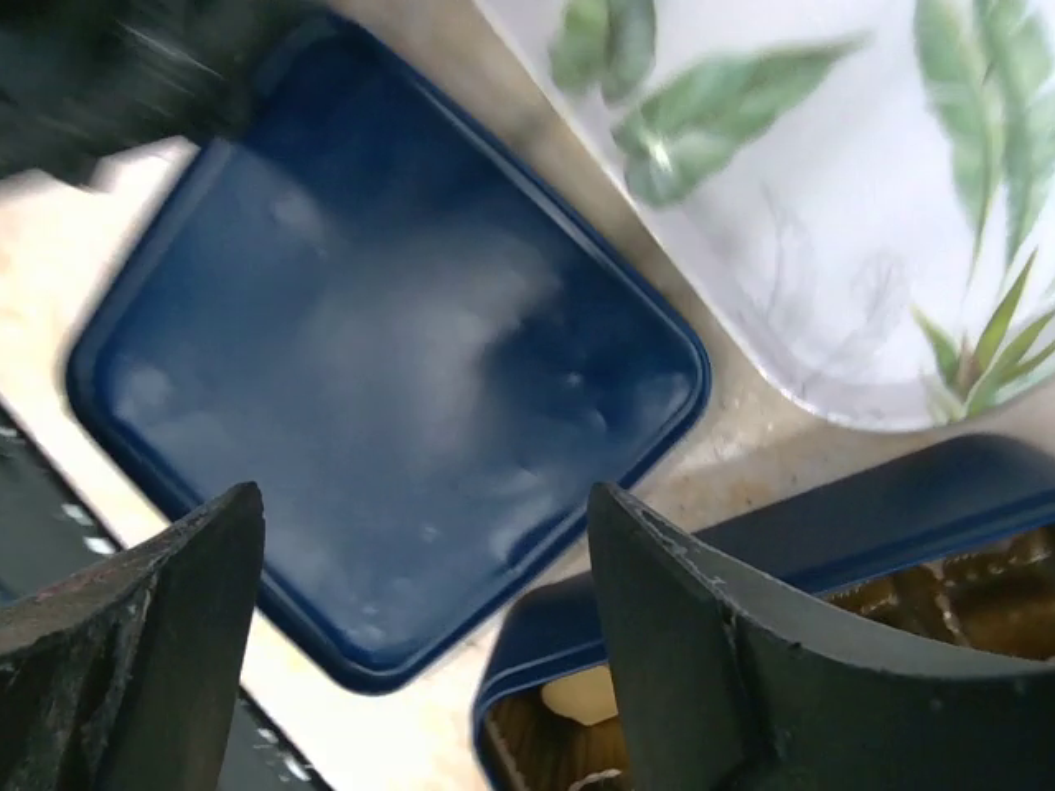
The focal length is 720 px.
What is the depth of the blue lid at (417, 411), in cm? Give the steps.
Physical size ≈ 19.2 cm
Edge pixels: (183, 177), (557, 551)
Size in the image = √((557 - 183)² + (551 - 177)²) = 529 px
Depth = focal length × physical size / size in the image = 720 × 19.2 / 529 = 26.1 cm
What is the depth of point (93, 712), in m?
0.07
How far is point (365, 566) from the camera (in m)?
0.28
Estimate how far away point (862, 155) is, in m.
0.20
